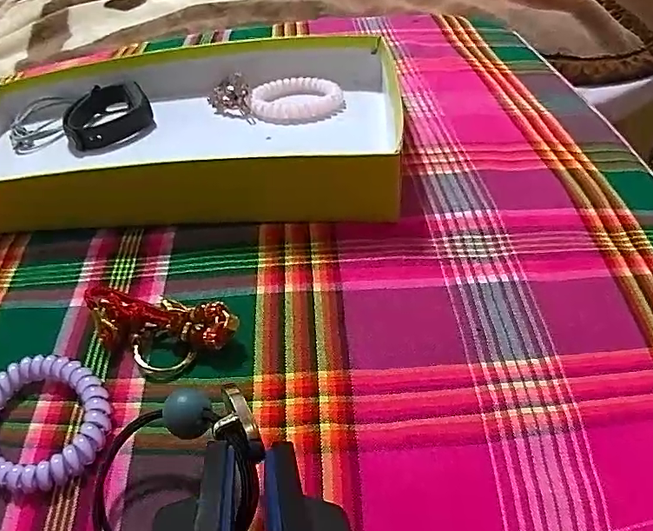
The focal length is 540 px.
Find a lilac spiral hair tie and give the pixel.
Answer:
[40,434]

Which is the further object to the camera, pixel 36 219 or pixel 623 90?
pixel 623 90

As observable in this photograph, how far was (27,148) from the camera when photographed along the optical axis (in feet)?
1.01

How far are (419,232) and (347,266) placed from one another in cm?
3.7

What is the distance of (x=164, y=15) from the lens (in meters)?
0.71

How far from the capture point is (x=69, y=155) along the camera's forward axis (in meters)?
0.29

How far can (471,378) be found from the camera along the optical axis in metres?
0.17

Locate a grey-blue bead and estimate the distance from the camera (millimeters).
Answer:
(185, 413), 123 millimeters

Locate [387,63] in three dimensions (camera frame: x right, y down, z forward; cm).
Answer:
(3.8, -11.7, 29.3)

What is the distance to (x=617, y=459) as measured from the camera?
0.458ft

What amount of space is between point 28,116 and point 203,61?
13.9 cm

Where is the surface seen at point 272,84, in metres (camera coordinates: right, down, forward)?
(-0.031, -0.113, 0.319)

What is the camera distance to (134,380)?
6.63 inches

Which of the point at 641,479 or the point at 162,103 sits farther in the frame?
the point at 162,103

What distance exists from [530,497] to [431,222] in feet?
0.40

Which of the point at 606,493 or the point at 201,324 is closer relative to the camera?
the point at 606,493

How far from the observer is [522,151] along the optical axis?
266 millimetres

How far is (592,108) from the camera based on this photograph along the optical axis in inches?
12.23

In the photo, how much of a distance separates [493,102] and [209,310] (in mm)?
228
